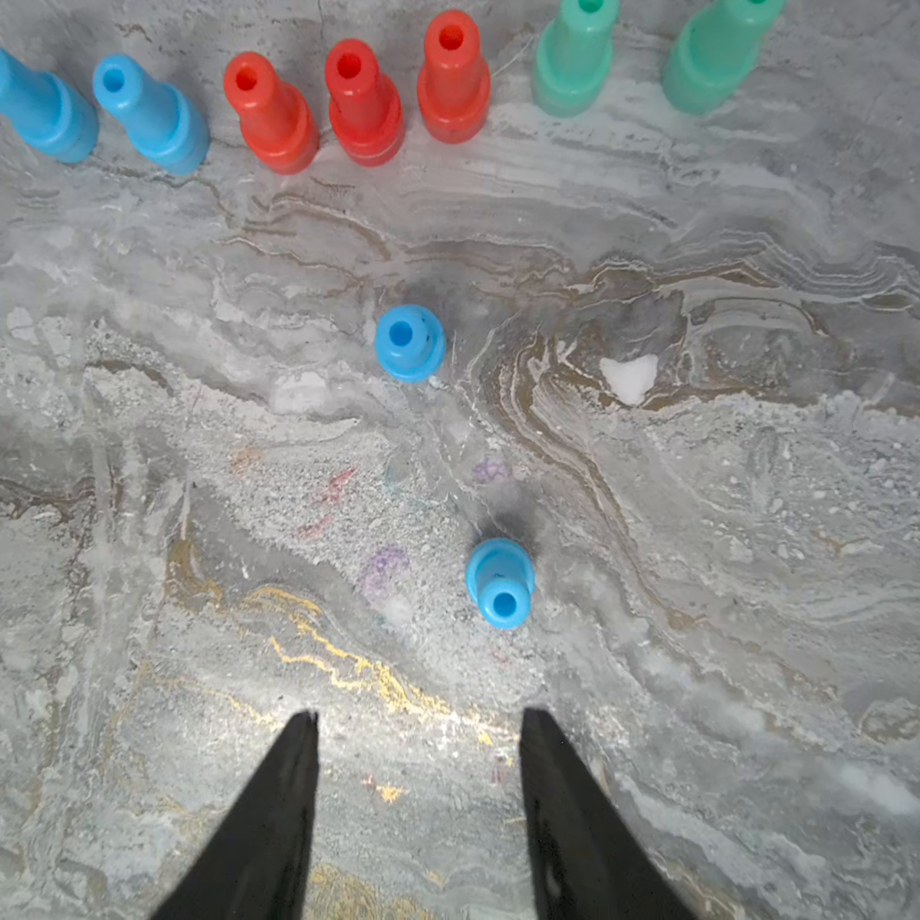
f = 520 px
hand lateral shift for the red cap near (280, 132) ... 5cm to the left
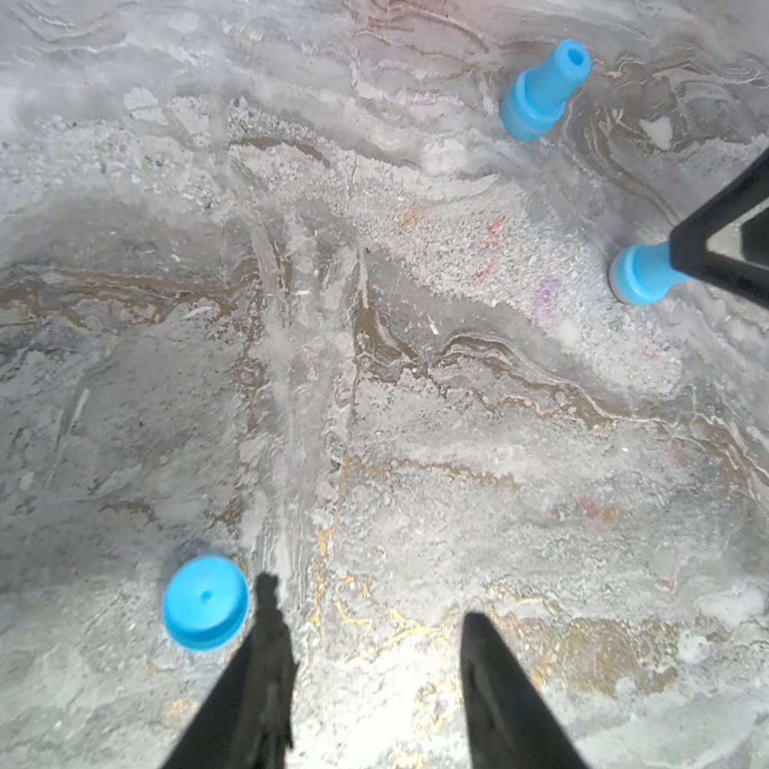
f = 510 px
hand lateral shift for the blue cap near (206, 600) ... 5cm to the left
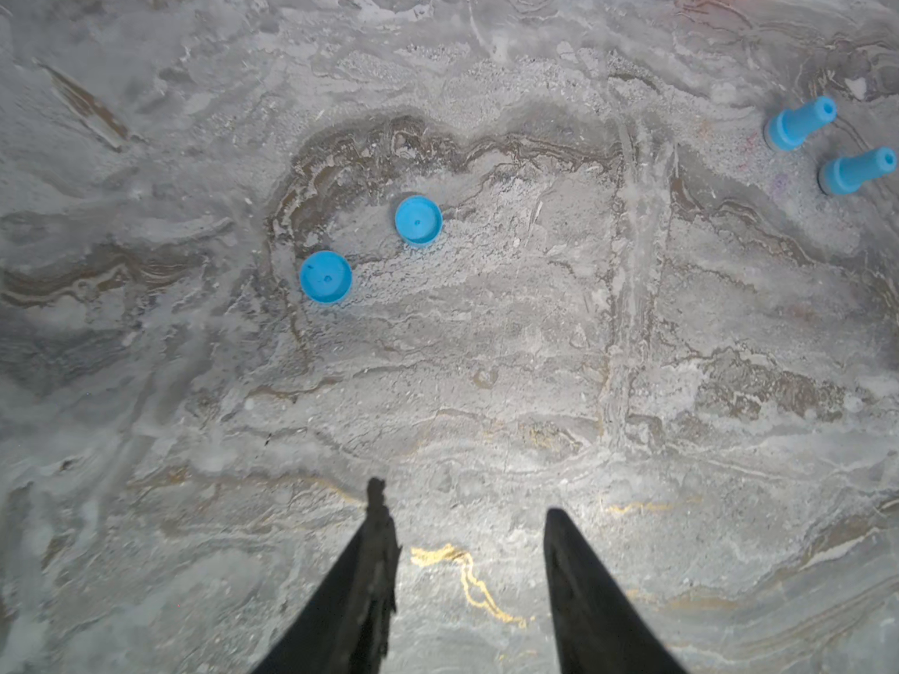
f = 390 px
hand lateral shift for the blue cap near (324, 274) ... 8cm to the left
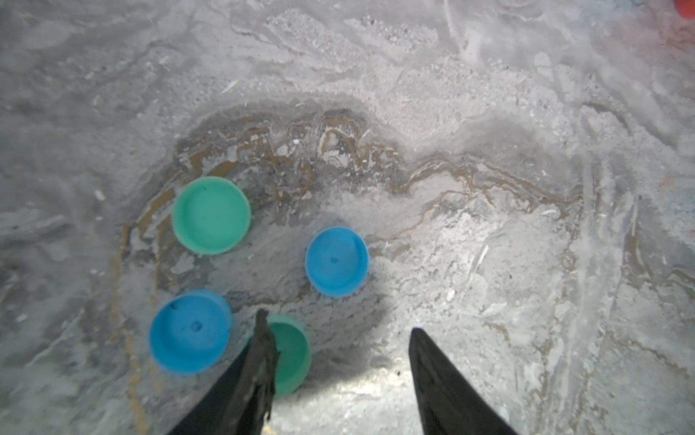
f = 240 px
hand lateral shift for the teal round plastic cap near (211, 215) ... 5cm to the left
